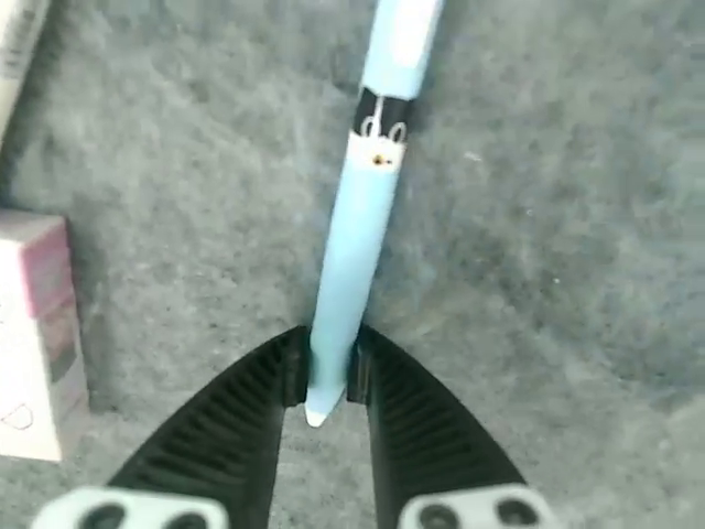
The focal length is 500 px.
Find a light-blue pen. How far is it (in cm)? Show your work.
Pixel: (358, 237)
Opposite edges: (335, 202), (389, 216)
Size in the image = √((389 − 335)² + (216 − 202)²) = 56 px
Physical size ≈ 1.1 cm
Depth = focal length × physical size / size in the image = 500 × 1.1 / 56 = 9.8 cm
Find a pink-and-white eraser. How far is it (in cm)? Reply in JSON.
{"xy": [39, 331], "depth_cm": 10.4}
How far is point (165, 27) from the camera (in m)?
0.091
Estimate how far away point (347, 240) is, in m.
0.099
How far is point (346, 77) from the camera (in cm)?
9.5
